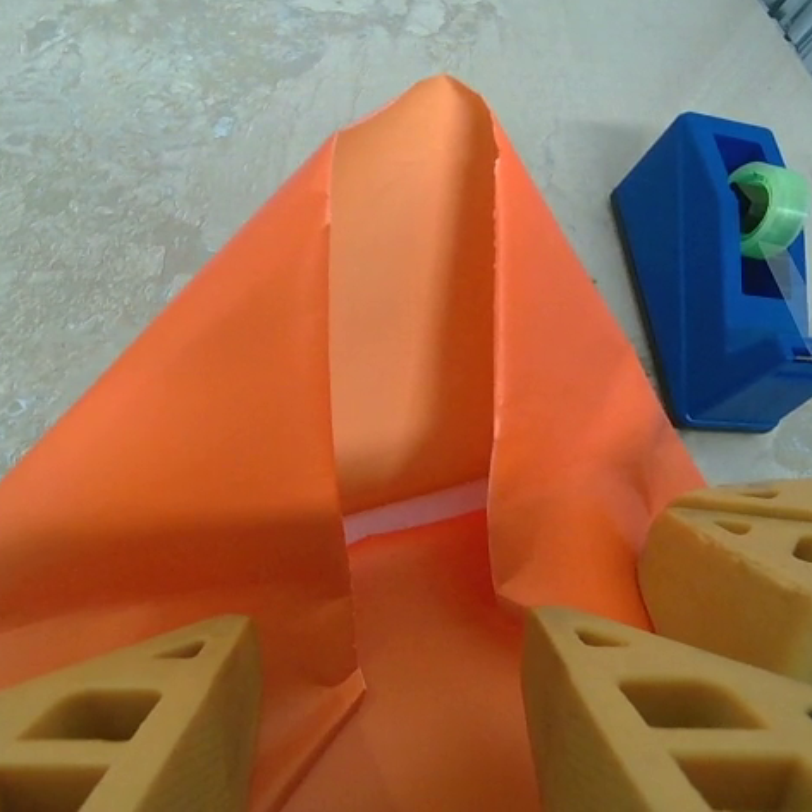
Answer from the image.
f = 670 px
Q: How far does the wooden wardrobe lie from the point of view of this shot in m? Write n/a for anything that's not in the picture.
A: n/a
Q: Point to the blue tape dispenser, then give the depth in m. Write n/a for anything that's not in the picture.
A: (732,296), 0.308 m
